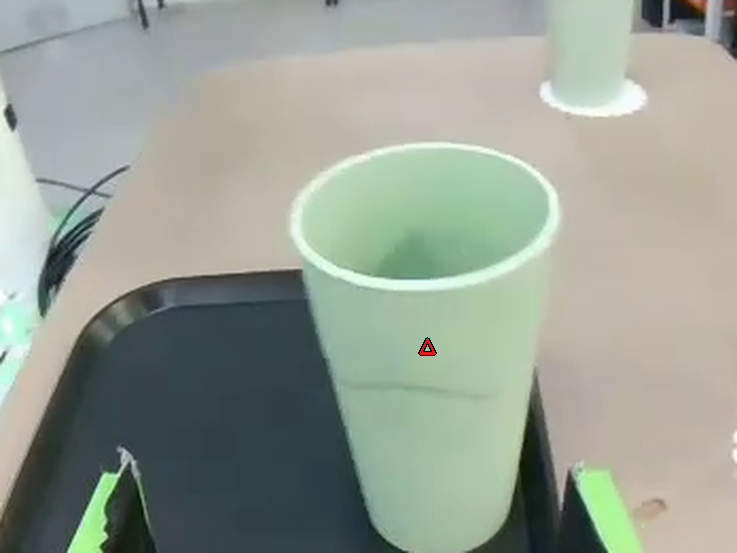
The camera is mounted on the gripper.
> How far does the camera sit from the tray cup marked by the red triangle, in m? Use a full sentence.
The scene depth at the tray cup marked by the red triangle is 0.228 meters.
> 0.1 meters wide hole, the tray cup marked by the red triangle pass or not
yes
